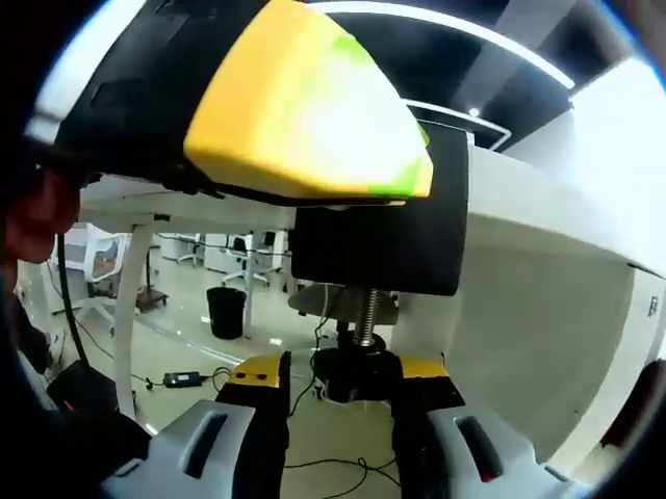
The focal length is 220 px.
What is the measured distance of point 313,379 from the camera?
3.057 ft

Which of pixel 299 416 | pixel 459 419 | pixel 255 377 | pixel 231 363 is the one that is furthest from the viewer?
pixel 231 363

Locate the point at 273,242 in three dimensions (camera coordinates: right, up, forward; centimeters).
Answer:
(-80.0, 8.5, 242.6)

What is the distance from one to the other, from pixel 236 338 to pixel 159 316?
67.6 centimetres

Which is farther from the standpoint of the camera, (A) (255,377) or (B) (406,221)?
(A) (255,377)

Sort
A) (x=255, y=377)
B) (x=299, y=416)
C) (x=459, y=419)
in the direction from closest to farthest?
(x=459, y=419), (x=255, y=377), (x=299, y=416)

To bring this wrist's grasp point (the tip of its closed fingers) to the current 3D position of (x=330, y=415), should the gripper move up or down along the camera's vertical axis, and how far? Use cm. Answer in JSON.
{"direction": "down", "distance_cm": 61.0}

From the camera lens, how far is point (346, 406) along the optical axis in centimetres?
75.8

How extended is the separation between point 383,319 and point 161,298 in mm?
1771

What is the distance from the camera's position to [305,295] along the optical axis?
94.5cm

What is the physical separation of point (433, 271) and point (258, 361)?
8.6 centimetres

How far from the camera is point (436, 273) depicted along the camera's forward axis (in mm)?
55

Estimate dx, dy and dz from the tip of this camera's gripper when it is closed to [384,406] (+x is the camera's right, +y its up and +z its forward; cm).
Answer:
(16.8, -62.8, 63.8)

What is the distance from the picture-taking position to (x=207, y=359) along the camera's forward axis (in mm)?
898

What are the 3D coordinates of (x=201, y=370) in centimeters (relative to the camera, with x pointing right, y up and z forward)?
(-69.0, -58.8, 78.4)

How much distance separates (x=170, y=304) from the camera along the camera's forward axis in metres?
1.387

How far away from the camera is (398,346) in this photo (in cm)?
104.1

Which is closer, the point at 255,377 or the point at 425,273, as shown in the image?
the point at 425,273

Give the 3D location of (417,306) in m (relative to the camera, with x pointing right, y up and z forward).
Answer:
(0.293, -0.220, 0.810)

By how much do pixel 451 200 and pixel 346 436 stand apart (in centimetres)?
88.1

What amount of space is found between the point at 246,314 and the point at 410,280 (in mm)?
1435

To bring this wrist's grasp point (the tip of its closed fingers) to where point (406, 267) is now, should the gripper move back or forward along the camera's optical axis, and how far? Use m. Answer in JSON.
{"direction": "back", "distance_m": 0.073}

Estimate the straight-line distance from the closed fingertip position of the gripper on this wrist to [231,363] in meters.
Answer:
1.133

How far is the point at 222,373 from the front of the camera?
2.668 feet

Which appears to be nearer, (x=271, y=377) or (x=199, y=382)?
(x=271, y=377)

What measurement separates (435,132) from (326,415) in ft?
3.135

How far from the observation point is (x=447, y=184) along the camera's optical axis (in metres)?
0.052
